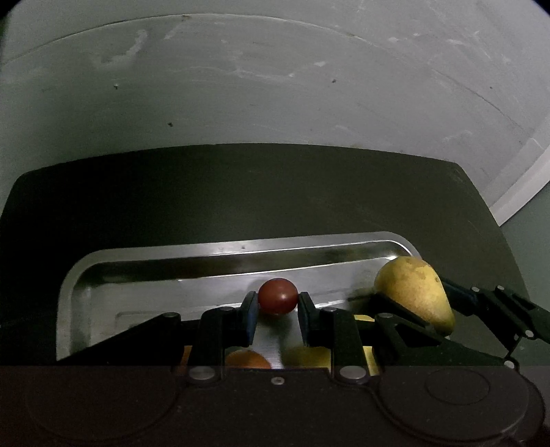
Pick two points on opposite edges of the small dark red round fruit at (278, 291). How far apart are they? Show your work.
True size ≈ 2.2 cm
Edges: (278, 277), (278, 315)
Size in the image = 315 − 277 = 38 px
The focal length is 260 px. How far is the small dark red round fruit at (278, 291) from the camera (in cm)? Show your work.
Distance from the camera = focal length × true size ÷ size in the image = 260 × 2.2 ÷ 38 = 15.1 cm
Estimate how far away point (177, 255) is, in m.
0.15
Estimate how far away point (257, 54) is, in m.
0.18
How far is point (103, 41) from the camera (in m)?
0.12
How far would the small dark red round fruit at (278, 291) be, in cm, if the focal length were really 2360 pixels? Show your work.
Distance from the camera = focal length × true size ÷ size in the image = 2360 × 2.2 ÷ 38 = 136.6 cm
